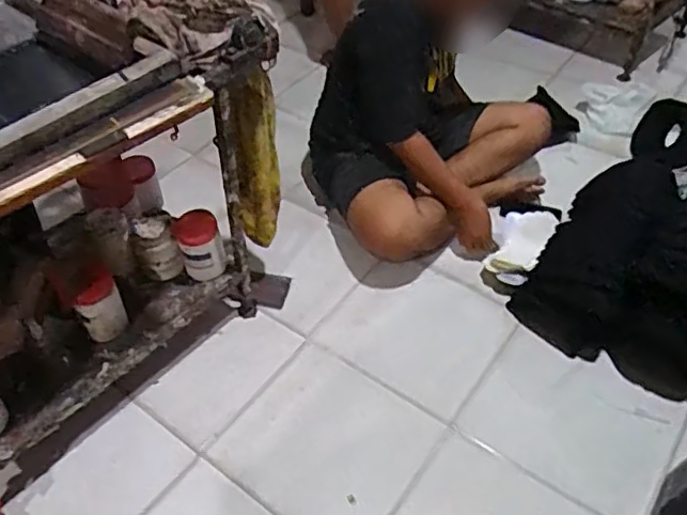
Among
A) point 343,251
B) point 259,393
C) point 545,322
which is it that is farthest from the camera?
point 343,251

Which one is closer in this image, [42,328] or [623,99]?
[42,328]

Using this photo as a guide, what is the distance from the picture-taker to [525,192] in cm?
200.0

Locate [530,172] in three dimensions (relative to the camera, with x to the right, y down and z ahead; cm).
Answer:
(55.5, -25.6, 198.9)

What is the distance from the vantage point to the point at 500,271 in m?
1.769

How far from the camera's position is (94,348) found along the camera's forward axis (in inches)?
53.92

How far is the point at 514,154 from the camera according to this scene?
198.8 cm

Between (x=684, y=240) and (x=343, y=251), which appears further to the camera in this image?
(x=343, y=251)

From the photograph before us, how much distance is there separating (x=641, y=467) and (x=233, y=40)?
1265 mm

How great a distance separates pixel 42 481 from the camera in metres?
1.340

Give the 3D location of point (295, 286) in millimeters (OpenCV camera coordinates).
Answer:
(-138, 83, 1780)

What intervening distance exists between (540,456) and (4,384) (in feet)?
4.071

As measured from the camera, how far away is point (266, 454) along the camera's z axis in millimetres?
1399

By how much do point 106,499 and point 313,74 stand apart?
1.866 m

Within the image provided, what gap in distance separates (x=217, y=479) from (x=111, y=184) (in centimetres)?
78.7

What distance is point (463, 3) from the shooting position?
5.823ft

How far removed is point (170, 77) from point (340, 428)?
85.2 cm

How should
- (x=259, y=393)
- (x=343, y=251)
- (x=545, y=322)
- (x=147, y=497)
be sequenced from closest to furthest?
(x=147, y=497) < (x=259, y=393) < (x=545, y=322) < (x=343, y=251)

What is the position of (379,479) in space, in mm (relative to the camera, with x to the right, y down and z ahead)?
(73, 468, 1359)

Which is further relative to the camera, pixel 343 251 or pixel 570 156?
pixel 570 156

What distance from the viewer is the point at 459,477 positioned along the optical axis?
1385mm

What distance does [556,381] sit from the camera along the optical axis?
5.315 ft

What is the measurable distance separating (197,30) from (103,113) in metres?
0.288
